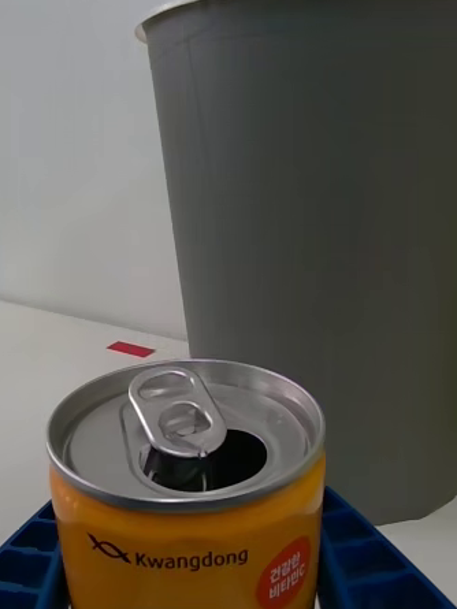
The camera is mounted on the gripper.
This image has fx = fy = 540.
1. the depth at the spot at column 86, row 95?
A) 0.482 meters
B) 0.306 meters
A
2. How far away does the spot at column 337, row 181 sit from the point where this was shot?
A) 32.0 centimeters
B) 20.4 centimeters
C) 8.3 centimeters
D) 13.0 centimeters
B
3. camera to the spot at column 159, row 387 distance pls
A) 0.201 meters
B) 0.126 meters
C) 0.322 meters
B
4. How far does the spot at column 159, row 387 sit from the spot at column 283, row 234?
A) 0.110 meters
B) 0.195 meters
A
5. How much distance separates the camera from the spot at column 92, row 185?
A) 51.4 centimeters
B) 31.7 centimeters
A
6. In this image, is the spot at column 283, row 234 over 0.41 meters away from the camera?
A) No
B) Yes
A
